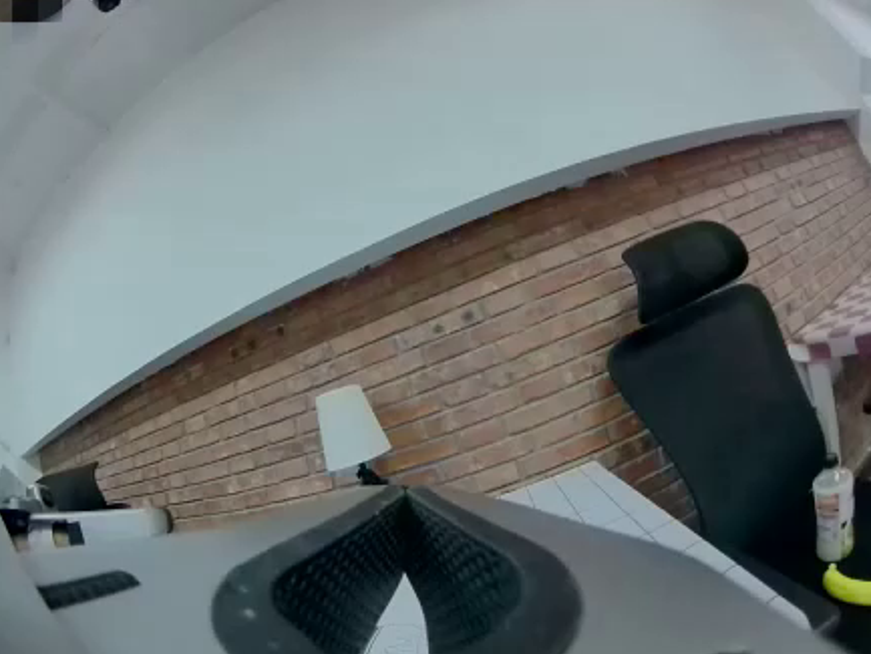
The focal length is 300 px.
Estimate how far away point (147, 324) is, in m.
0.86
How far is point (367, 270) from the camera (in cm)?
86.2
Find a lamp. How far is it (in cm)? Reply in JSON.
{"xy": [353, 439], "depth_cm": 65.1}
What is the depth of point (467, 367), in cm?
76.9
